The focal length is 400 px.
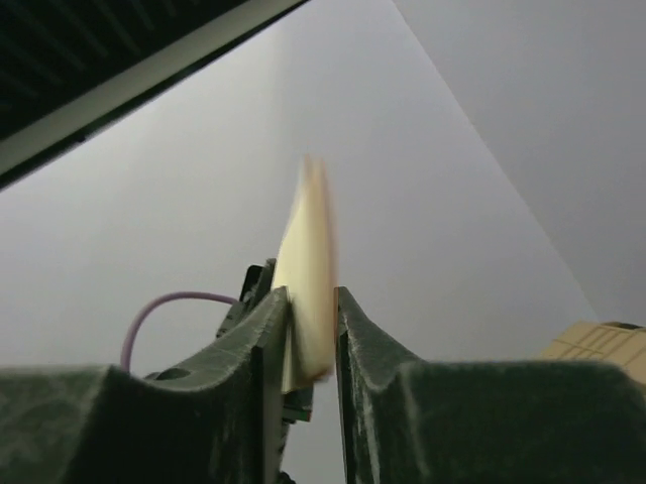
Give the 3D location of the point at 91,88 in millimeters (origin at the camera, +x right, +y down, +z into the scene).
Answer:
(-1695, -1132, 2824)

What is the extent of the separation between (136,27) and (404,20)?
2834mm

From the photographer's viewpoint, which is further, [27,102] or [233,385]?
[27,102]

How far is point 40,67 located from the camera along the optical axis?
280.0 centimetres

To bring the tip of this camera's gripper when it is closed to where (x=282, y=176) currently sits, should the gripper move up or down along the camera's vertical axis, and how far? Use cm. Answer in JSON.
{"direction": "up", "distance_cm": 14.6}

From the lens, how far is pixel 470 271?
76.6 centimetres

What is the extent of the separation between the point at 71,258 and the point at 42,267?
0.171 feet

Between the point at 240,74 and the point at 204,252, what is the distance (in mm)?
341

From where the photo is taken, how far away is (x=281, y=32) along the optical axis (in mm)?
746

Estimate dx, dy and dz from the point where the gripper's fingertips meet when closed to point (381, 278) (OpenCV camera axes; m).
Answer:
(0.110, 0.045, 0.605)

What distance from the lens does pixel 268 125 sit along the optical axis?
29.19 inches

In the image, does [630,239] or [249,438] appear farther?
[630,239]

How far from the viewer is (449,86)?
773 mm

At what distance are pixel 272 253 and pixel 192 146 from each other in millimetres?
247

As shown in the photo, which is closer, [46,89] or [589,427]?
[589,427]

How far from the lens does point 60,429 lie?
0.031 m

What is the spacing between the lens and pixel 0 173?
274.1cm

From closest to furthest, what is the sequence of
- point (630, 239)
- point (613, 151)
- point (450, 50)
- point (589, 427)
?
1. point (589, 427)
2. point (613, 151)
3. point (630, 239)
4. point (450, 50)

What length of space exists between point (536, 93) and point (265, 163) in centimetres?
46.2

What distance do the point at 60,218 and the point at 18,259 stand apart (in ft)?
0.339

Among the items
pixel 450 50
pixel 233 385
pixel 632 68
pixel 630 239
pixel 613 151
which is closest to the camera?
pixel 233 385

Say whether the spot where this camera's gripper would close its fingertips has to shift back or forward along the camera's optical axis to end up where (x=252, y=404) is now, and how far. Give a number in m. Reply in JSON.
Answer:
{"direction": "back", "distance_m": 0.069}

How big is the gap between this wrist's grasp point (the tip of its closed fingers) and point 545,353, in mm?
559

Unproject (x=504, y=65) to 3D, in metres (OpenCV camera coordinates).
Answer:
(0.282, -0.285, 0.621)

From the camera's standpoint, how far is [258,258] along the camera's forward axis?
2.396 ft

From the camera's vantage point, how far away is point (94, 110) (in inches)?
111.35

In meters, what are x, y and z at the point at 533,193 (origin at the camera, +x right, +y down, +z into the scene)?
(0.387, -0.097, 0.733)
